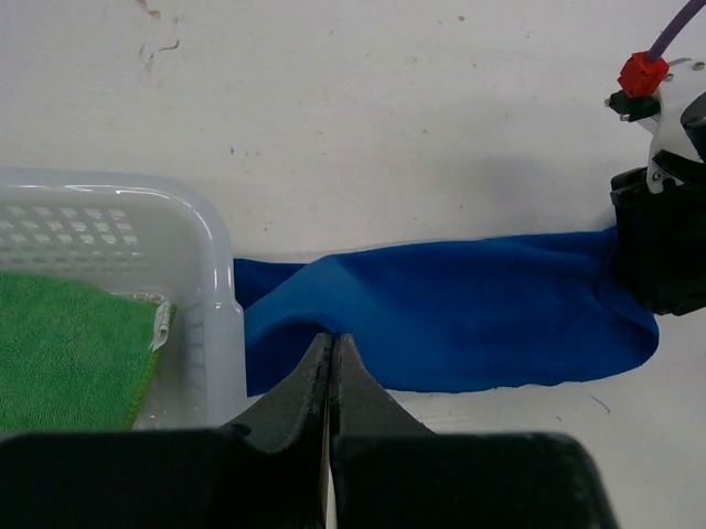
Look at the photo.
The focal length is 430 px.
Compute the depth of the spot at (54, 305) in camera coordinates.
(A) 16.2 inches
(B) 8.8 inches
(B)
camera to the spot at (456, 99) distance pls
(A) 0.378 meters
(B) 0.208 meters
(A)
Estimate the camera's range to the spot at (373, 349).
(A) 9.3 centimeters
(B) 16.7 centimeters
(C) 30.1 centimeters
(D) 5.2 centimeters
(C)
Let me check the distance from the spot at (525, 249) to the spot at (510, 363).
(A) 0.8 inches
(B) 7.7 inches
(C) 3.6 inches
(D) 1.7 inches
(C)
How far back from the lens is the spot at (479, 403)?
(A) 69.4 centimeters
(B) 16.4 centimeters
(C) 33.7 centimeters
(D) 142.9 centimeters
(C)
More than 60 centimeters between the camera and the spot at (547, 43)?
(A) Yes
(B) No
(B)
